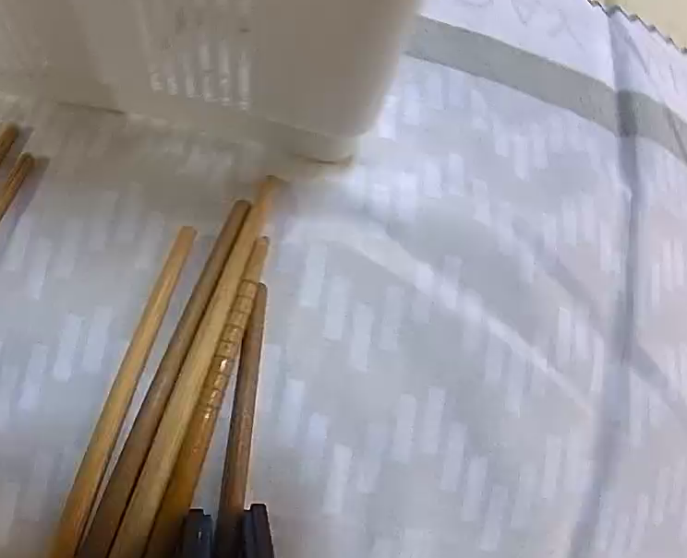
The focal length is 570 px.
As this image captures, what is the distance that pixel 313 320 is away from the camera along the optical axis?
139 millimetres

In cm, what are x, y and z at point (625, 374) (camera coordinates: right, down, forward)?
(8.3, 2.3, 15.0)

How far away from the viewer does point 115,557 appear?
109mm

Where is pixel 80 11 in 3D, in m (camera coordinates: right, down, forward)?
(-0.053, -0.062, 0.106)

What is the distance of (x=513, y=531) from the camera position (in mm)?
130

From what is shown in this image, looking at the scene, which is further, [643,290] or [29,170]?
[643,290]

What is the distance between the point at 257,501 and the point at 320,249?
0.210 feet

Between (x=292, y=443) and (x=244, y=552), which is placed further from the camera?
(x=292, y=443)

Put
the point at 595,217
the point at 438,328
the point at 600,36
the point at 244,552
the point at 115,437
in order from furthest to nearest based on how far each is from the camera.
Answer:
the point at 600,36, the point at 595,217, the point at 438,328, the point at 115,437, the point at 244,552

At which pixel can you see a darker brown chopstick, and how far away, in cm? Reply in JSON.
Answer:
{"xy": [238, 421], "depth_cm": 12.7}

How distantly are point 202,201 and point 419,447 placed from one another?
8.2 cm

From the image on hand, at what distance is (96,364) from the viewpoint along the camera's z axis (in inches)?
4.95

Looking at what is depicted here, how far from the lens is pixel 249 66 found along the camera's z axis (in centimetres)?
11.9

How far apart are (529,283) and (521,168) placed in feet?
0.121

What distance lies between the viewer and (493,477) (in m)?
0.134

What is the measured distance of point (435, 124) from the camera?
165 millimetres

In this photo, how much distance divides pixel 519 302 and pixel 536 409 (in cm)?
2.9

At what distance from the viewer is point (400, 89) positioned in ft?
0.550
